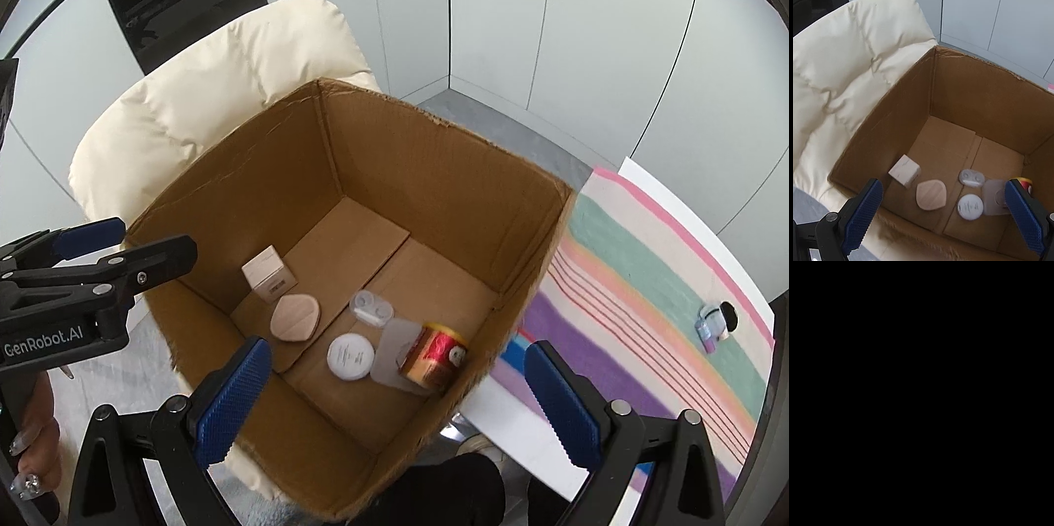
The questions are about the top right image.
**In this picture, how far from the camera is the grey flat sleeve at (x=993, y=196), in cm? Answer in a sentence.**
The grey flat sleeve at (x=993, y=196) has a depth from the camera of 33.0 cm.

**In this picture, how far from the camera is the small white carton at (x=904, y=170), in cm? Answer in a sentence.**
The small white carton at (x=904, y=170) has a depth from the camera of 33.7 cm.

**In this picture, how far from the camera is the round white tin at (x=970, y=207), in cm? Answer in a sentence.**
The round white tin at (x=970, y=207) has a depth from the camera of 32.7 cm.

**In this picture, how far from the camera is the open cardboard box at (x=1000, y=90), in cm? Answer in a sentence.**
The open cardboard box at (x=1000, y=90) has a depth from the camera of 29.3 cm.

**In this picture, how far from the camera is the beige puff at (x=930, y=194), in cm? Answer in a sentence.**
The beige puff at (x=930, y=194) has a depth from the camera of 34.2 cm.

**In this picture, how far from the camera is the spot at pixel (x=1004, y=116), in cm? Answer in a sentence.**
The spot at pixel (x=1004, y=116) has a depth from the camera of 33.6 cm.

